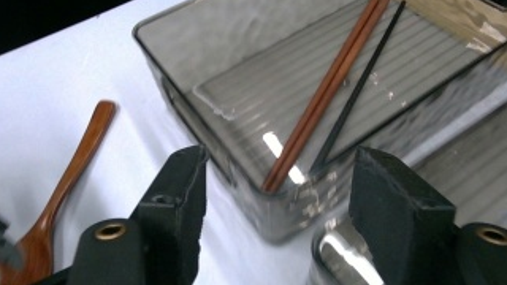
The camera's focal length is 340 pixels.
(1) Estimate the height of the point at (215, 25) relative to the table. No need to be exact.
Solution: Measured up from the table, the point at (215, 25) is at 5 centimetres.
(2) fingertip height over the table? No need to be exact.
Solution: To bring its tips level with the table, the hand must descend 11 centimetres.
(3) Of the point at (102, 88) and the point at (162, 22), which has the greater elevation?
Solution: Of the point at (102, 88) and the point at (162, 22), the point at (162, 22) is higher.
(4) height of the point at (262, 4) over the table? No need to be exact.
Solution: Relative to the table, the height of the point at (262, 4) is 5 centimetres.
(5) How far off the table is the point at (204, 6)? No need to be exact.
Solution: Measured up from the table, the point at (204, 6) is at 7 centimetres.
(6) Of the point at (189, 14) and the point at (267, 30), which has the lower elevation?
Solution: Of the point at (189, 14) and the point at (267, 30), the point at (267, 30) is lower.
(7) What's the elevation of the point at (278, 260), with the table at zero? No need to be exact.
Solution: The point at (278, 260) is 0 centimetres above the table.
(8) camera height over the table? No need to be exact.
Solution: The lens's height over the table is 21 centimetres.
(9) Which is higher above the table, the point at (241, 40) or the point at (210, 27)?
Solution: Of the point at (241, 40) and the point at (210, 27), the point at (210, 27) is higher.
